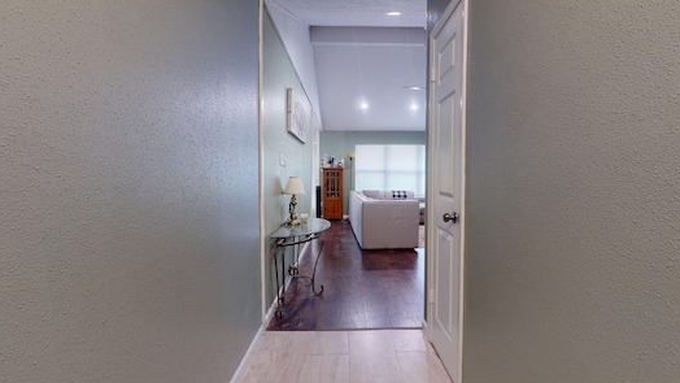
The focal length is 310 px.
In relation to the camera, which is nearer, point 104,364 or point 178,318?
point 104,364

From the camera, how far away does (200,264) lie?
1.33m

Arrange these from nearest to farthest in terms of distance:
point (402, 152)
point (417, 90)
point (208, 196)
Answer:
point (208, 196) → point (417, 90) → point (402, 152)

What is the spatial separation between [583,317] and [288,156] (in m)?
2.96

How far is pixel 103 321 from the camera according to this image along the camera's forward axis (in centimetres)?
80

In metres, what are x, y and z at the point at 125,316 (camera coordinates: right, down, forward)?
(-0.58, 0.34, 0.88)

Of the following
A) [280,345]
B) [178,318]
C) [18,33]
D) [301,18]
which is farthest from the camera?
[301,18]

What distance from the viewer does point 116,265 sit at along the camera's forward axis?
845 mm

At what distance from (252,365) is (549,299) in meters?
1.68

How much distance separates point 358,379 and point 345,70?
5592 mm

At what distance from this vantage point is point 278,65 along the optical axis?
280 cm

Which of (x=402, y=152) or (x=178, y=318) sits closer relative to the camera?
(x=178, y=318)

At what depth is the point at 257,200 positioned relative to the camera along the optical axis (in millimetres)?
2174

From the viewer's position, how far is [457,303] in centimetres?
160

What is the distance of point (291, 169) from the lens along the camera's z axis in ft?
11.7

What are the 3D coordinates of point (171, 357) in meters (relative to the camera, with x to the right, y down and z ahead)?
(-0.58, 0.57, 1.11)

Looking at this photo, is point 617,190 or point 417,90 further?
point 417,90

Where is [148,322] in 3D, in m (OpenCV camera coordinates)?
(-0.58, 0.40, 0.98)

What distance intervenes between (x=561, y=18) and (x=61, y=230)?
4.36 ft

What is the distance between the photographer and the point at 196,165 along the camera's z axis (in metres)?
1.30

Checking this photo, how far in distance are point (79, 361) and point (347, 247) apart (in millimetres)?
4337

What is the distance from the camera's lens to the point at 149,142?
3.20 feet

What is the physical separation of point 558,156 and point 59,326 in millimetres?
1262
